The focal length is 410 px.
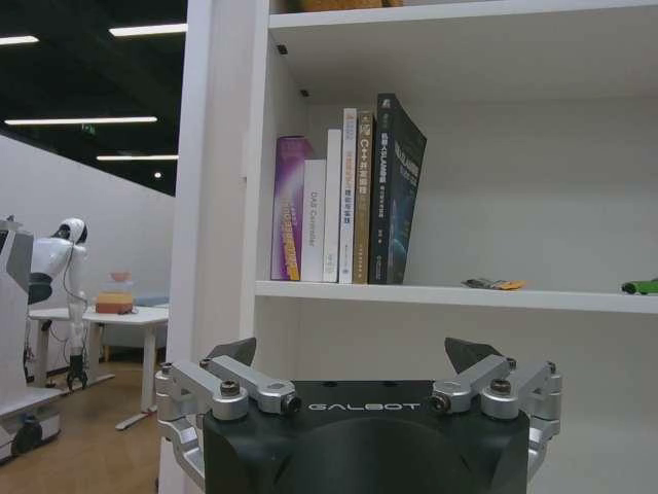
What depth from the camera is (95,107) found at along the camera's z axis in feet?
20.292

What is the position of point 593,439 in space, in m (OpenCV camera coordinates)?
(0.426, 0.303, 0.649)

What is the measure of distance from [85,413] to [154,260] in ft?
8.467

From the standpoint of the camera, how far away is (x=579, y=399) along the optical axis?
25.80 inches

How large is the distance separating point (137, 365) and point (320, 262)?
167.41 inches

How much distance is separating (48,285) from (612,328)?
111.35 inches

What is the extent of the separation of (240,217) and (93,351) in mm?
3411

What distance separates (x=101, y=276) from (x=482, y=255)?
4603 millimetres

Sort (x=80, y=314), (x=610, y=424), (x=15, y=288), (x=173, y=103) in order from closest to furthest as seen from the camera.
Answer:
(x=610, y=424)
(x=15, y=288)
(x=80, y=314)
(x=173, y=103)

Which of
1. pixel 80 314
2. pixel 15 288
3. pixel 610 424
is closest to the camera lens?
pixel 610 424

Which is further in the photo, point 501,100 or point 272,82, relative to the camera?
point 501,100

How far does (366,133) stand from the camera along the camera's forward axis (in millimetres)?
546

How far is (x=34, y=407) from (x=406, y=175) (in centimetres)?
267.2

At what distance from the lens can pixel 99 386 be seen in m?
3.461

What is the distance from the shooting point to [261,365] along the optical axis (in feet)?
1.763

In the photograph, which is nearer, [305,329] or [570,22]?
[570,22]

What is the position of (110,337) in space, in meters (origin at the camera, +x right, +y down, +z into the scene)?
(-2.371, 0.913, 4.347)

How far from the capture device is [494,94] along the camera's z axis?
0.670 meters

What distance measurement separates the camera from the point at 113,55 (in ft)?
14.965

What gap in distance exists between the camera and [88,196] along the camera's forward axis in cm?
427.9

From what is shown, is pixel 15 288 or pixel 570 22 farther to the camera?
pixel 15 288

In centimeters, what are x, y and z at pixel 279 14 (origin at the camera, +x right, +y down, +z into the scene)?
(-6.6, -30.7, 52.1)

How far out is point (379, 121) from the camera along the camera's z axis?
54.4cm
